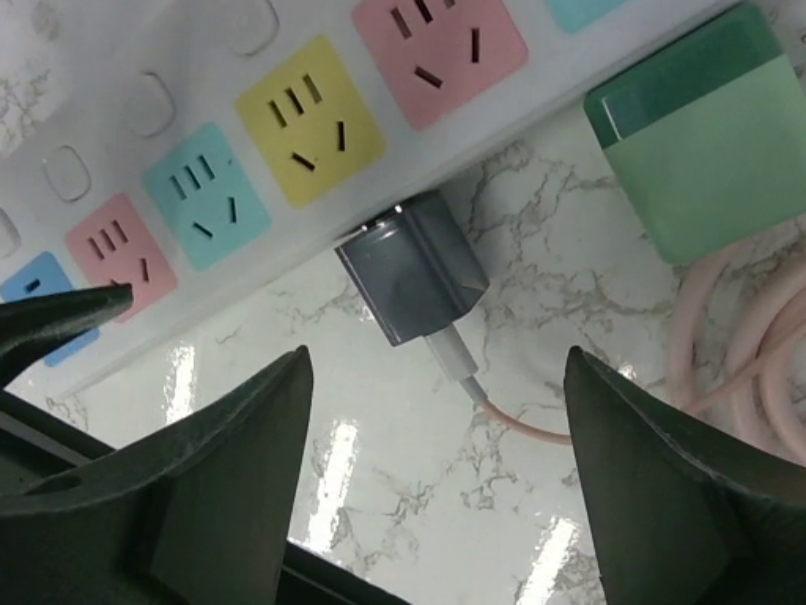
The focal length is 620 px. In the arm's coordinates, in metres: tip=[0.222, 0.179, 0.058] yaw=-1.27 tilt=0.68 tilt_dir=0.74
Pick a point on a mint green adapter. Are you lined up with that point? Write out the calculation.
Mint green adapter: pixel (718, 152)
Going straight down, the gripper lands at: (487, 309)
Offset right in the image ≈ 0.060 m
Offset up in the image ≈ 0.051 m
Image right, in the arm's axes = (cos(yaw), sin(yaw)) = (cos(-1.27), sin(-1.27)) = (0.296, -0.955)
Image up, in the arm's axes = (-sin(yaw), cos(yaw)) = (0.955, 0.296)
Move = offset right · image right + offset up · image up = 0.060 · (0.296, -0.955) + 0.051 · (0.955, 0.296) = (0.066, -0.042) m
New position = tip + move = (0.222, 0.179) + (0.066, -0.042) = (0.288, 0.137) m
Distance to move = √(0.066² + (-0.042)²) = 0.078 m
Lined up (within 0.02 m)? 0.078 ≥ 0.02, so no
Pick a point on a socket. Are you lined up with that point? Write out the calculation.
Socket: pixel (438, 30)
Going straight down, the gripper lands at: (487, 309)
Offset right in the image ≈ -0.003 m
Offset up in the image ≈ 0.077 m
Image right, in the arm's axes = (cos(yaw), sin(yaw)) = (cos(-1.27), sin(-1.27)) = (0.296, -0.955)
Image up, in the arm's axes = (-sin(yaw), cos(yaw)) = (0.955, 0.296)
Move = offset right · image right + offset up · image up = -0.003 · (0.296, -0.955) + 0.077 · (0.955, 0.296) = (0.073, 0.026) m
New position = tip + move = (0.222, 0.179) + (0.073, 0.026) = (0.295, 0.205) m
Distance to move = √(0.073² + 0.026²) = 0.077 m
Lined up (within 0.02 m)? 0.077 ≥ 0.02, so no
